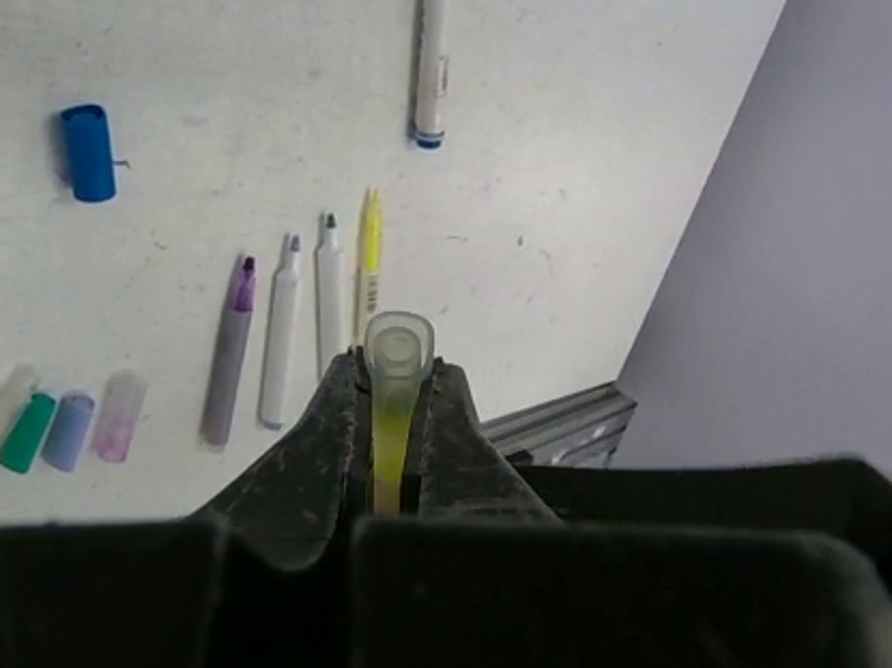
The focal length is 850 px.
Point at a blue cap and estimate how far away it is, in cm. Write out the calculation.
Location: (82, 125)
Edge pixels: (81, 107), (95, 200)
Size in pixels = √((95 - 81)² + (200 - 107)²) = 94 px
Real size ≈ 3.2 cm
Depth = focal length × real size / size in pixels = 850 × 3.2 / 94 = 28.9 cm
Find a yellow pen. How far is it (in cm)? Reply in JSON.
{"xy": [370, 254], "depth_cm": 43.7}
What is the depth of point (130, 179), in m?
0.32
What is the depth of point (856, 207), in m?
0.73
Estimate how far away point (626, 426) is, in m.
0.90
